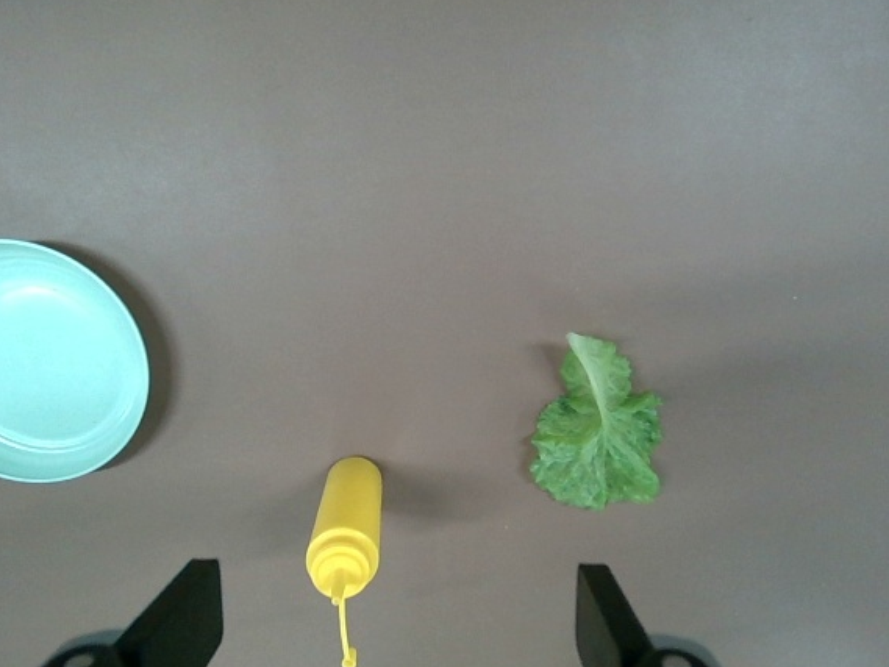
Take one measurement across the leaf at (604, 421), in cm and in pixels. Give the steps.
Actual size ≈ 10.4 cm
Edge pixels: (538, 419), (658, 423)
Apparent size = sqrt((658 - 538)^2 + (423 - 419)^2) = 120 px
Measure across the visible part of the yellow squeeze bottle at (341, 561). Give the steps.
Actual size ≈ 4.7 cm
Edge pixels: (306, 553), (376, 569)
Apparent size = sqrt((376 - 306)^2 + (569 - 553)^2) = 72 px
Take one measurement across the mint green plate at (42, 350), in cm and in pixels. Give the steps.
Actual size ≈ 19.4 cm
Edge pixels: (45, 247), (45, 481)
Apparent size = 481 - 247 = 234 px
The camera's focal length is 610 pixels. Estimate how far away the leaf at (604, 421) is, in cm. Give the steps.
Distance from the camera = focal length * actual size / apparent size = 610 * 10.4 / 120 = 52.9 cm
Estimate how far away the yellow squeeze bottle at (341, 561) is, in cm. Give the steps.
Distance from the camera = focal length * actual size / apparent size = 610 * 4.7 / 72 = 39.8 cm
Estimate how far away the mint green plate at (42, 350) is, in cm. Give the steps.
Distance from the camera = focal length * actual size / apparent size = 610 * 19.4 / 234 = 50.6 cm
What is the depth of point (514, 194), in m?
0.475
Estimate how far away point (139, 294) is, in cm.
48.7
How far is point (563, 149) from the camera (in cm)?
46.7
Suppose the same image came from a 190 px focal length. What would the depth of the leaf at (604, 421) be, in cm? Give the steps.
Distance from the camera = focal length * actual size / apparent size = 190 * 10.4 / 120 = 16.5 cm
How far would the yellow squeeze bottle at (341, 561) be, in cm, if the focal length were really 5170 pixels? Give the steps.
Distance from the camera = focal length * actual size / apparent size = 5170 * 4.7 / 72 = 337.5 cm
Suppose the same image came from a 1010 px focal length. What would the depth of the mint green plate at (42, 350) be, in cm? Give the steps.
Distance from the camera = focal length * actual size / apparent size = 1010 * 19.4 / 234 = 83.7 cm
